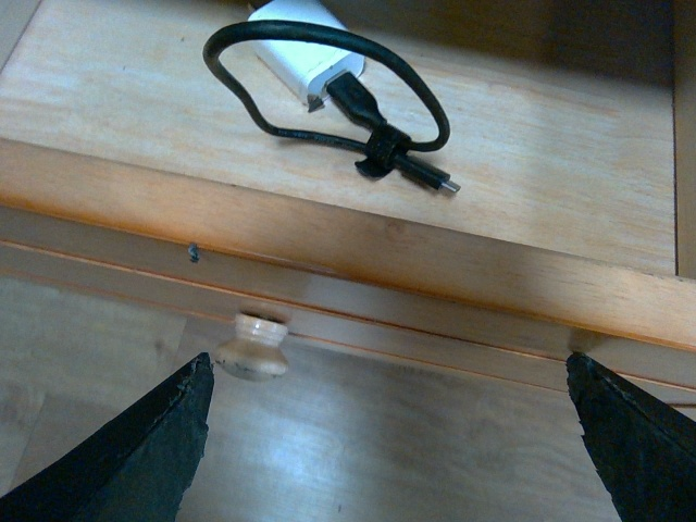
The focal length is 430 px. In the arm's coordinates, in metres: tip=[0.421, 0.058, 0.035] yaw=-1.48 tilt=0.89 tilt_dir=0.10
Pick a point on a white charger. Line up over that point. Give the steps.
White charger: pixel (306, 65)
Spot straight below the gripper: (352, 415)
Offset right in the image ~ -0.030 m
Offset up in the image ~ 0.144 m
Image right, in the arm's axes = (cos(yaw), sin(yaw)) = (cos(-1.48), sin(-1.48)) = (0.091, -0.996)
Image up, in the arm's axes = (-sin(yaw), cos(yaw)) = (0.996, 0.091)
Move = offset right * image right + offset up * image up = -0.030 * (0.091, -0.996) + 0.144 * (0.996, 0.091) = (0.141, 0.043) m
Target = tip + move = (0.421, 0.058) + (0.141, 0.043) = (0.562, 0.101) m
Length of the move = sqrt(0.141**2 + 0.043**2) = 0.147 m
Lined up already (within 0.02 m)? 0.147 >= 0.02, so no
